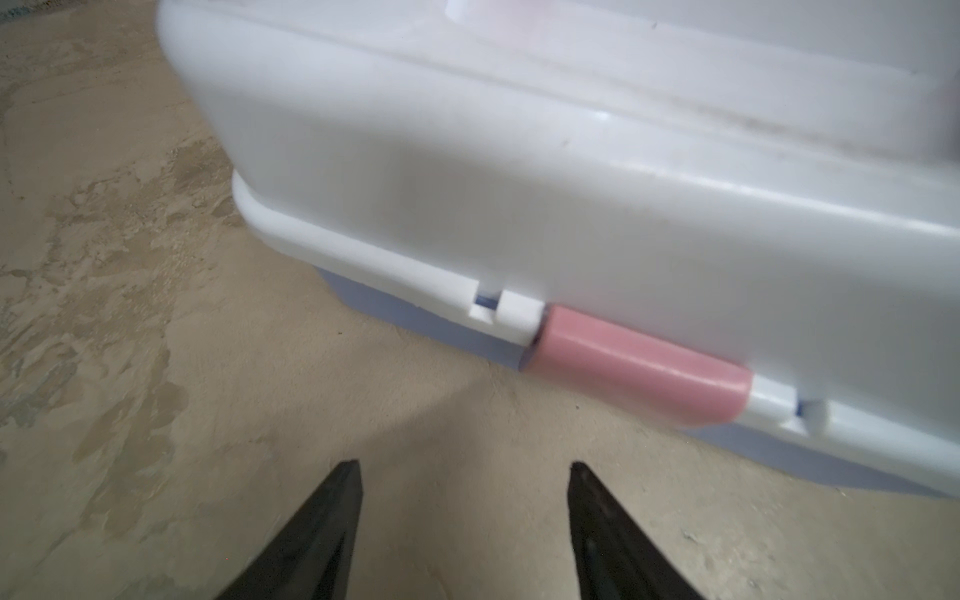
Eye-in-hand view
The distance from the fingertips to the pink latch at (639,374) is 0.06 meters.
